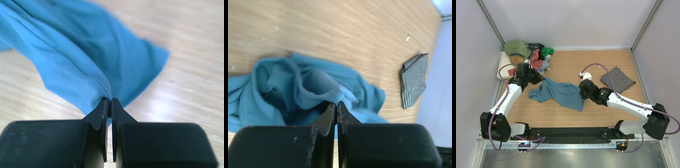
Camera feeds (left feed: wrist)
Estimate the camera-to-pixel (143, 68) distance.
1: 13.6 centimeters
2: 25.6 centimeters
2
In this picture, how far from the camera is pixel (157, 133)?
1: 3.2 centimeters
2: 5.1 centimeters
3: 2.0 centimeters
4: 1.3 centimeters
1
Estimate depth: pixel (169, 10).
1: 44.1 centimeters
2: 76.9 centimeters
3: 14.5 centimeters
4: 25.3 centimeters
4
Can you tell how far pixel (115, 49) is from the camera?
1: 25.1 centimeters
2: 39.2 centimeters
1
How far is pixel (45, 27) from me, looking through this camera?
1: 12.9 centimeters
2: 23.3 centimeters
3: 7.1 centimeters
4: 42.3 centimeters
2
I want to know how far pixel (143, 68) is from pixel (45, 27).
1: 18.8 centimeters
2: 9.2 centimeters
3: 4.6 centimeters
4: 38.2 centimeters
1
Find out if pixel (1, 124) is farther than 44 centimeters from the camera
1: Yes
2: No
2
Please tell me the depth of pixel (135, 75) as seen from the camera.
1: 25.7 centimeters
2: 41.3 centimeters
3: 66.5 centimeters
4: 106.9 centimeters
1
